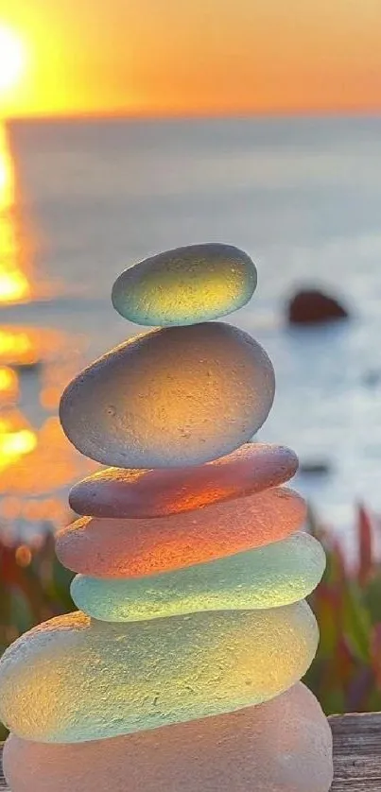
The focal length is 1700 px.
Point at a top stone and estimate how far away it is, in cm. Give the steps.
Location: (185, 286)
Opposite edges: (113, 300), (255, 271)
Size in the image = √((255 - 113)² + (300 - 271)²) = 145 px
Physical size ≈ 1.7 cm
Distance = focal length × physical size / size in the image = 1700 × 1.7 / 145 = 19.9 cm
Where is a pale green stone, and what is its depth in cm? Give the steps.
Location: (209, 584)
Opposite edges: (77, 605), (324, 565)
Size in the image = √((324 - 77)² + (605 - 565)²) = 250 px
Physical size ≈ 3.1 cm
Distance = focal length × physical size / size in the image = 1700 × 3.1 / 250 = 21.1 cm
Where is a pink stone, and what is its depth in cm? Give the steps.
Location: (179, 536)
Opposite edges: (60, 557), (305, 511)
Size in the image = √((305 - 60)² + (557 - 511)²) = 249 px
Physical size ≈ 3.1 cm
Distance = focal length × physical size / size in the image = 1700 × 3.1 / 249 = 21.2 cm
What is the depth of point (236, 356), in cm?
20.7
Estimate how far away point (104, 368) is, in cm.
20.6
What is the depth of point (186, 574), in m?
0.208
